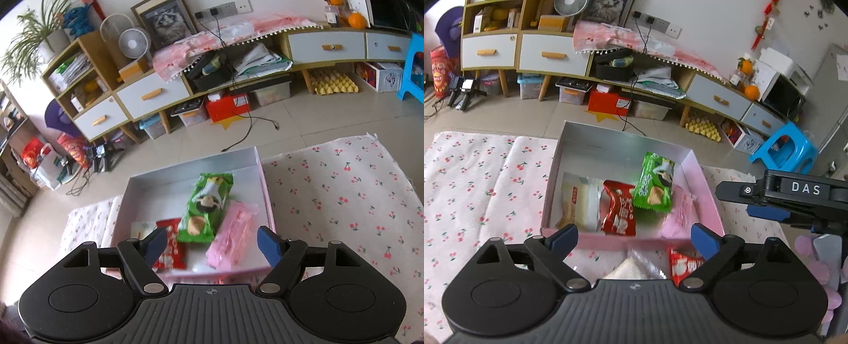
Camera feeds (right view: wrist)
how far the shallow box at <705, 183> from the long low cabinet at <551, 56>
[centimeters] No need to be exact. 88 centimeters
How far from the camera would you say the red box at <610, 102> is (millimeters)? 991 millimeters
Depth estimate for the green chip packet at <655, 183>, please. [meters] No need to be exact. 0.28 meters
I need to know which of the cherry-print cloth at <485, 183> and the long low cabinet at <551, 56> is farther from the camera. The long low cabinet
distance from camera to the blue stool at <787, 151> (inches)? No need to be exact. 47 inches
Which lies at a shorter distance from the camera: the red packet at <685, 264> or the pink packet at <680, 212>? The red packet
